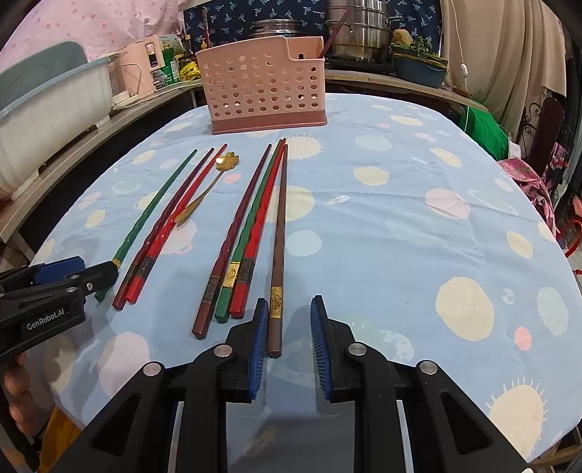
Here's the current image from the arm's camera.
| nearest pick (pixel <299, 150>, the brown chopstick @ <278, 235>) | the brown chopstick @ <278, 235> |
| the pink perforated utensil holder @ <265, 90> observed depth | 29.1 cm |
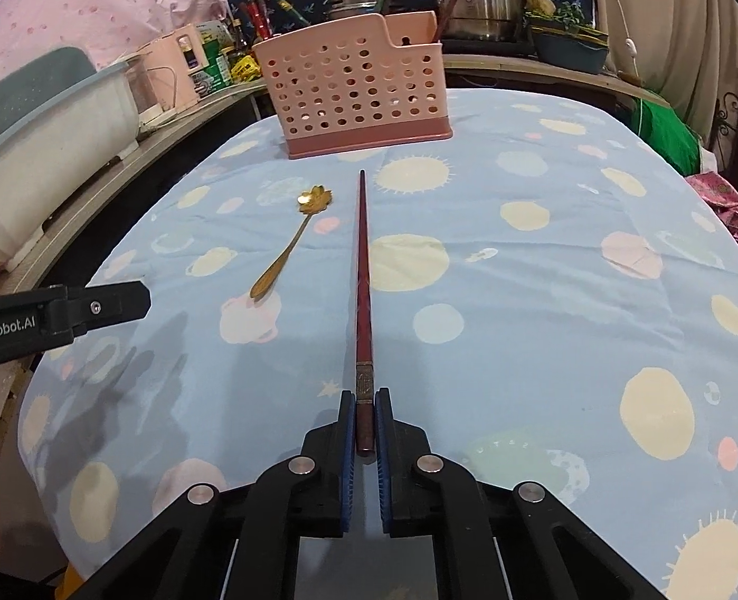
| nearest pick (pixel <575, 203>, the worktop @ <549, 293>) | the worktop @ <549, 293> |
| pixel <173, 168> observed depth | 62.3 cm |
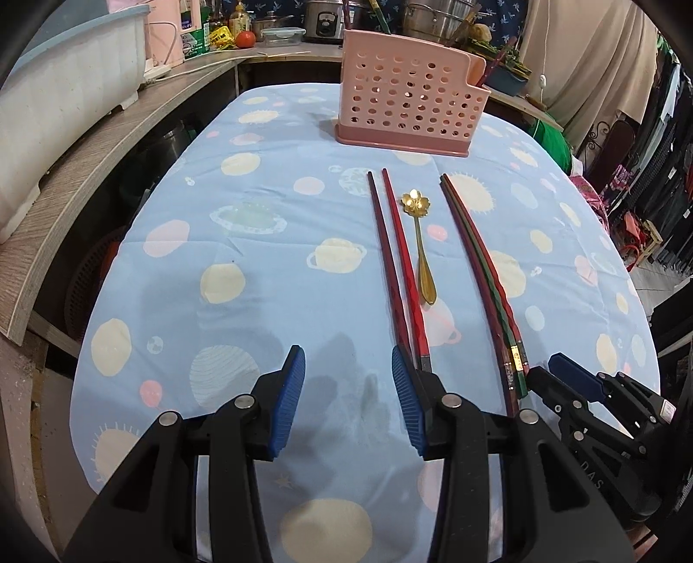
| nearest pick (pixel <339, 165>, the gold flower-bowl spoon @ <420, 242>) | the gold flower-bowl spoon @ <420, 242> |
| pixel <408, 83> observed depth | 23.2 cm |
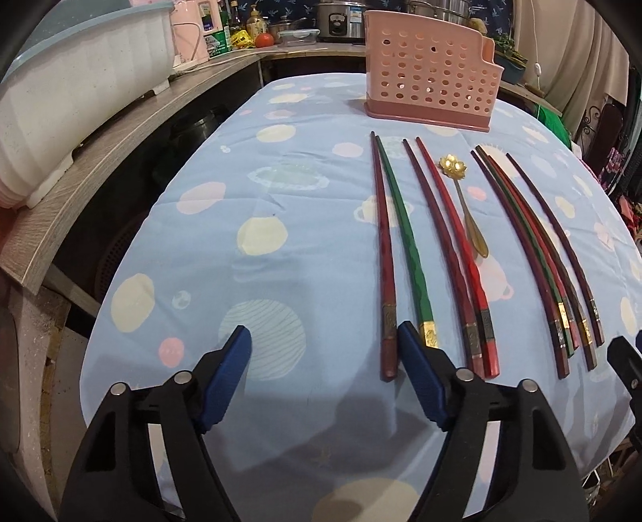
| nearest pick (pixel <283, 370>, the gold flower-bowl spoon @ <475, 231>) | pixel <283, 370> |
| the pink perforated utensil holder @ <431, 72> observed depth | 20.7 cm |
